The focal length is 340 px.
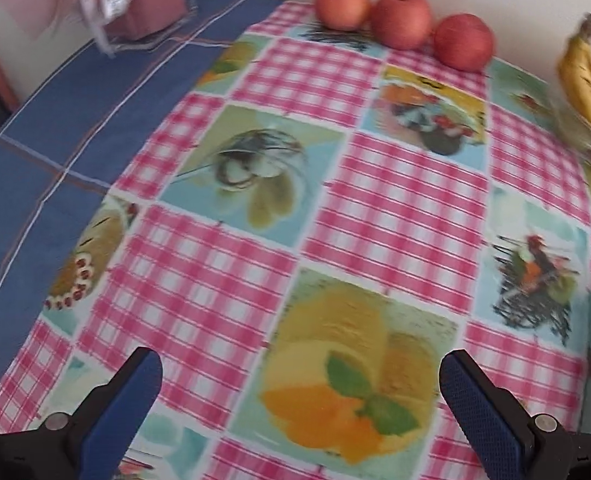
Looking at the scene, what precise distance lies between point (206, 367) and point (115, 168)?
0.189m

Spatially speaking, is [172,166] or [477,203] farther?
[172,166]

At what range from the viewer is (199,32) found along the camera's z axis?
14.29 inches

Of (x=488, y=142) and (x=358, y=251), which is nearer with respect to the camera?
(x=358, y=251)

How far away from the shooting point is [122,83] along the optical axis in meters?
0.320

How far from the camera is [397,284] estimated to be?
21.1cm

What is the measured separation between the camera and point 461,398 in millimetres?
88

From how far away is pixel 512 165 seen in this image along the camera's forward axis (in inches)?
9.92

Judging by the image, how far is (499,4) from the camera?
28.8 cm

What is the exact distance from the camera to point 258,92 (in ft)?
0.962

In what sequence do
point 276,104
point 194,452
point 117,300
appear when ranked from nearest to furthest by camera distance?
point 194,452, point 117,300, point 276,104

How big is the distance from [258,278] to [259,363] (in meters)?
0.055

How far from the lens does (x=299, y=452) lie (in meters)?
0.165

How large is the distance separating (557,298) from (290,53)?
34.4 cm

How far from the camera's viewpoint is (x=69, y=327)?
196mm

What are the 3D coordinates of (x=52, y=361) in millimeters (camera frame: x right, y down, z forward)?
(-176, 85, 184)

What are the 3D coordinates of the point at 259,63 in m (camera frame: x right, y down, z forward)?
(-0.038, -0.184, 0.313)

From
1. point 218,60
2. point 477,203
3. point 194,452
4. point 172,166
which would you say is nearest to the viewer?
point 194,452

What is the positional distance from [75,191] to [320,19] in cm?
33.5

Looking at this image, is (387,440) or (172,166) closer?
(387,440)

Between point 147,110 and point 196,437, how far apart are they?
289mm

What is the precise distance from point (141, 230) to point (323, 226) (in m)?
0.134

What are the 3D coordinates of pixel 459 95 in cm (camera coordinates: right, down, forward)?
(17.0, -15.2, 29.6)
